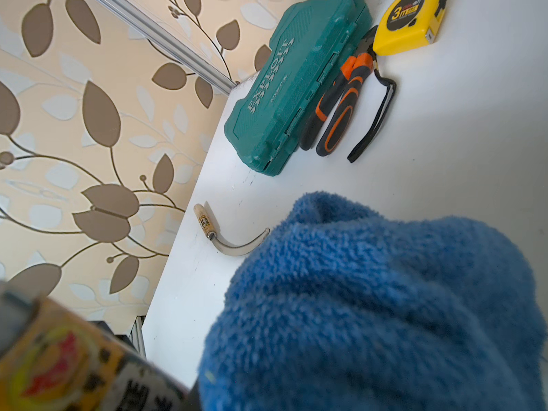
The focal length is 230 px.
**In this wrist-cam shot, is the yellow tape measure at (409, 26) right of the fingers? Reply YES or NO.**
YES.

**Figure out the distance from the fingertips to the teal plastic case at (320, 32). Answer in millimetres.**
I estimate 323 millimetres.

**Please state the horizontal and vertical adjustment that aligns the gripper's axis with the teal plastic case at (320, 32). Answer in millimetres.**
It's 80 millimetres right and 136 millimetres up.

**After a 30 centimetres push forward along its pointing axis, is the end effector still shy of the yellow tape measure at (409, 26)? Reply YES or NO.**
NO.

